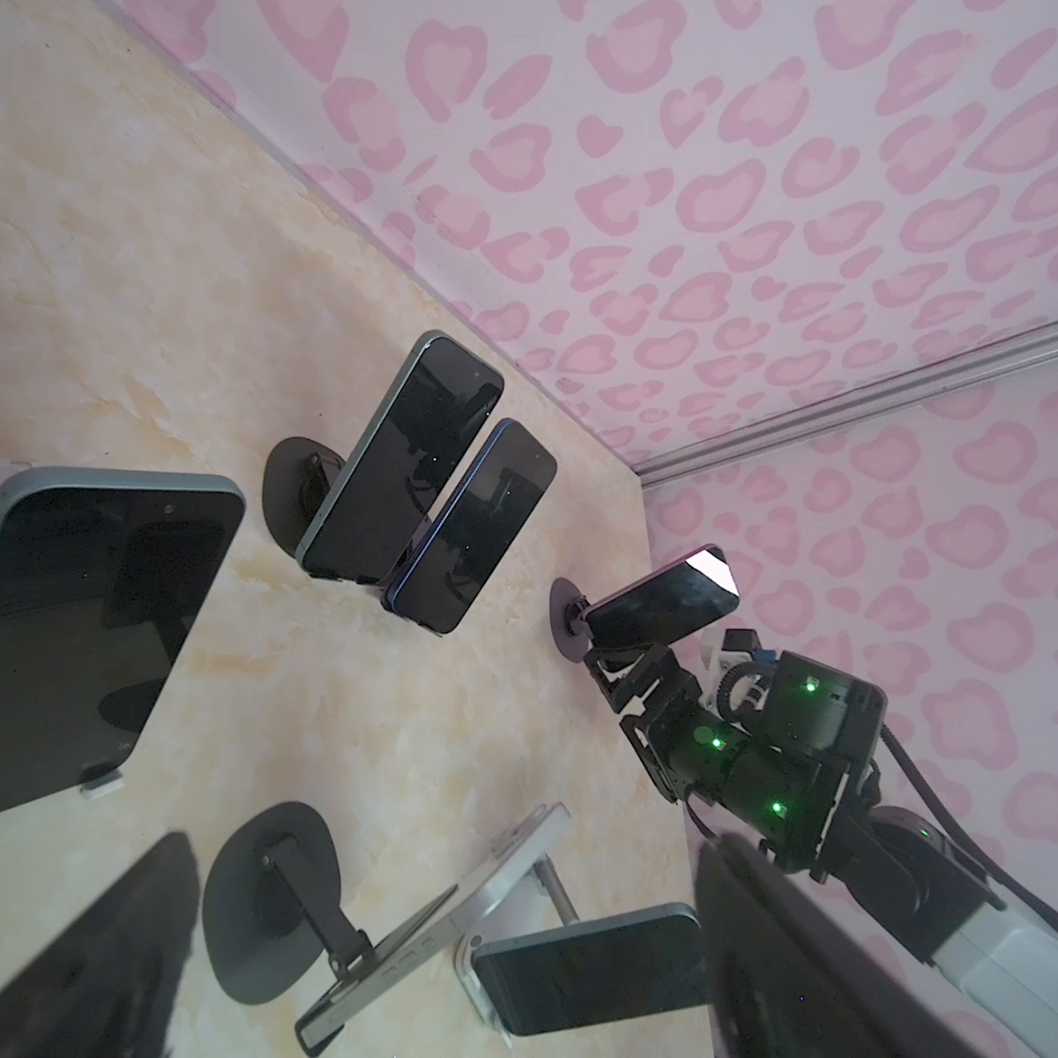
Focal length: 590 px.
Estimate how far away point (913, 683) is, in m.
0.696
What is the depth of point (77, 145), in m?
0.323
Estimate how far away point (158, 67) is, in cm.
37.8
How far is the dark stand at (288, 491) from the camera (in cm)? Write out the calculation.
Physical size ≈ 6.8 cm
Edge pixels: (269, 528), (316, 441)
Size in pixels = sqrt((316 - 269)^2 + (528 - 441)^2) = 99 px
Depth = focal length * physical size / size in pixels = 590 * 6.8 / 99 = 40.5 cm
